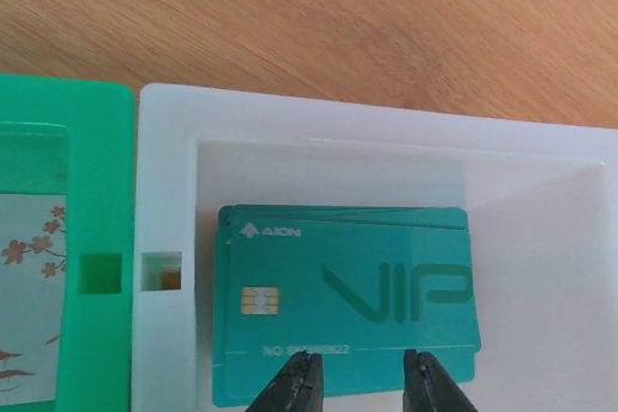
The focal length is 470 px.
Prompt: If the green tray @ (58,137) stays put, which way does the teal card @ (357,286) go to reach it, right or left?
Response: left

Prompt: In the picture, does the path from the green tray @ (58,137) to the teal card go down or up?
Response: down

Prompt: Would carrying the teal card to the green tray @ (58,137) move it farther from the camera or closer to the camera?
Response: closer

